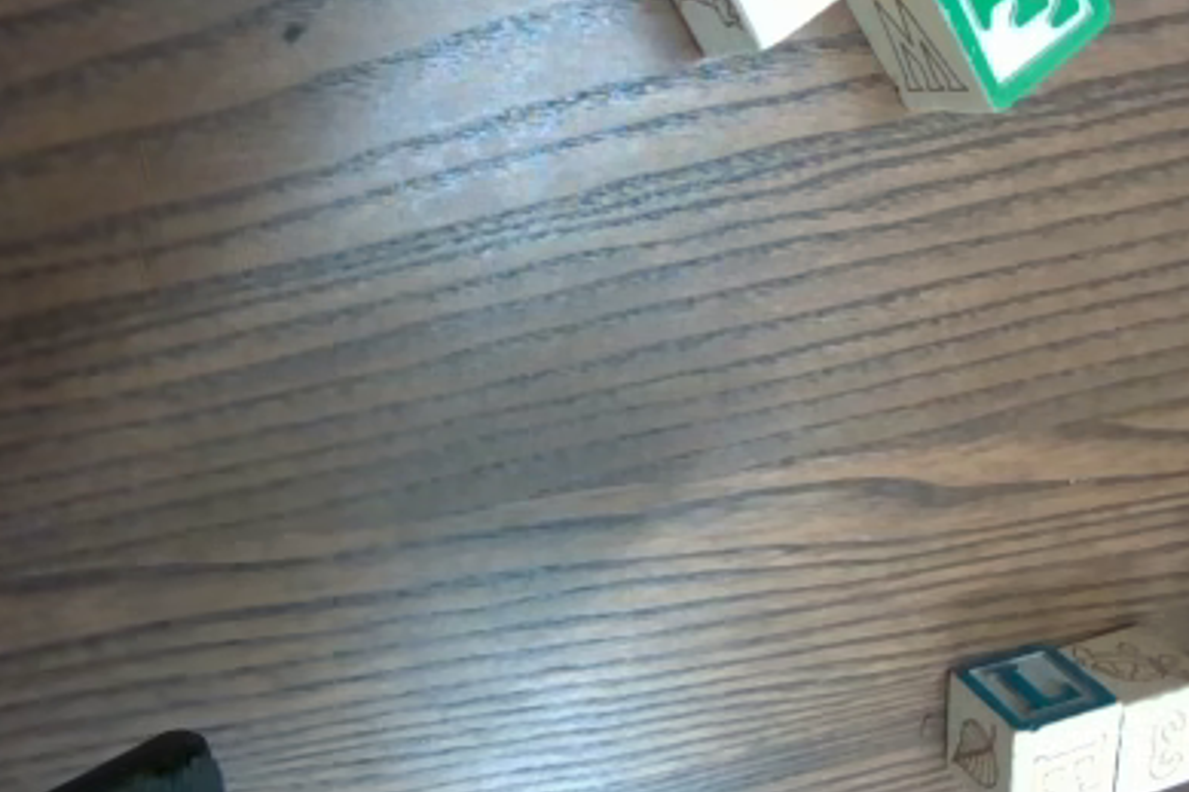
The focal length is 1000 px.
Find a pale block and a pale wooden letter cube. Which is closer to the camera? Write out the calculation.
Pale block: at (985, 7), depth ~ 16.8 cm
Pale wooden letter cube: at (1034, 717), depth ~ 23.1 cm
Compare the depths: 16.8 < 23.1
Closer to the camera: pale block
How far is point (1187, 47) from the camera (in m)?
0.221
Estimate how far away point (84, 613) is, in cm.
17.5
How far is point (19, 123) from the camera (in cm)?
15.0
